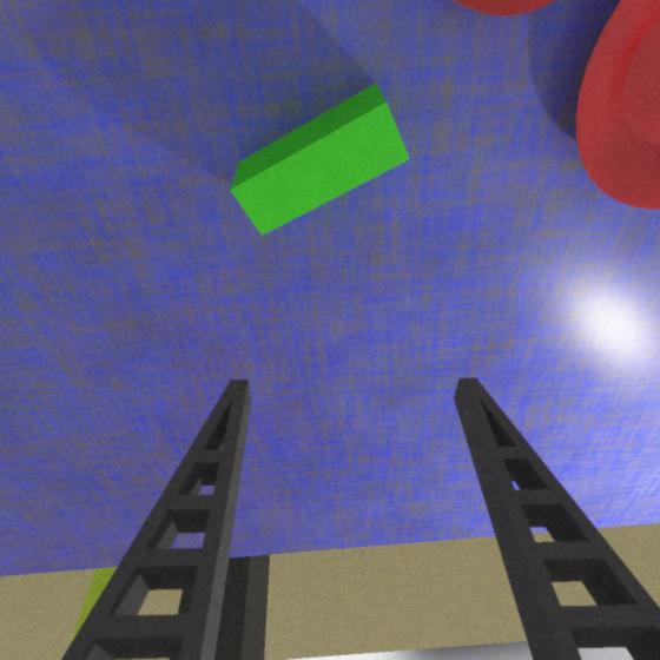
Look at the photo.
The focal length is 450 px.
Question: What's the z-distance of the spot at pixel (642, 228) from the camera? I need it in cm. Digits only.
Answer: 31.6

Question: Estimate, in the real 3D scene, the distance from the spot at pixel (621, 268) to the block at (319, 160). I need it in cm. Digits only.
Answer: 25.1

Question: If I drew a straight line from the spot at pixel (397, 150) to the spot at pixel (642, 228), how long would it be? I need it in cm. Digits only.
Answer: 20.5

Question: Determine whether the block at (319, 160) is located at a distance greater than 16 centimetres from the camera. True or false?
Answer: True.

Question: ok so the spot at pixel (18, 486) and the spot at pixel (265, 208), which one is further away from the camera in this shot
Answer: spot at pixel (18, 486)

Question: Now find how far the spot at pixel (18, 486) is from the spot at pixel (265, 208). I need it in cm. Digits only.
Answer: 44.7

